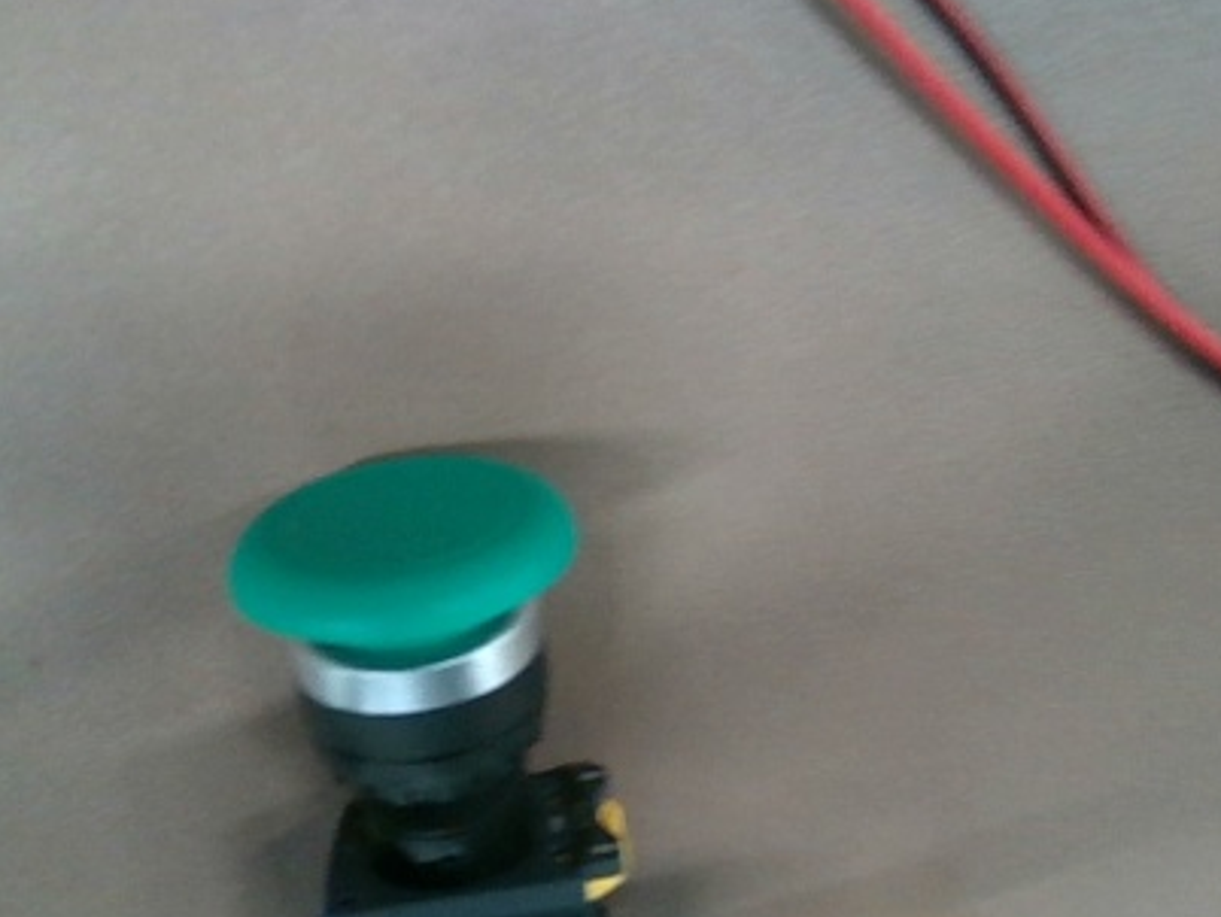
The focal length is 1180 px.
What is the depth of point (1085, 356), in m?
0.149
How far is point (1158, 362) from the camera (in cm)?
14.9
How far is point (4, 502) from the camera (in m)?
0.146
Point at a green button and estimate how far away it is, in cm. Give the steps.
Pixel: (390, 560)
Opposite edges: (231, 590), (576, 533)
Size in the image = sqrt((576 - 231)^2 + (590 - 533)^2) = 350 px
Real size ≈ 3.8 cm
Depth = focal length * real size / size in the image = 1180 * 3.8 / 350 = 12.8 cm
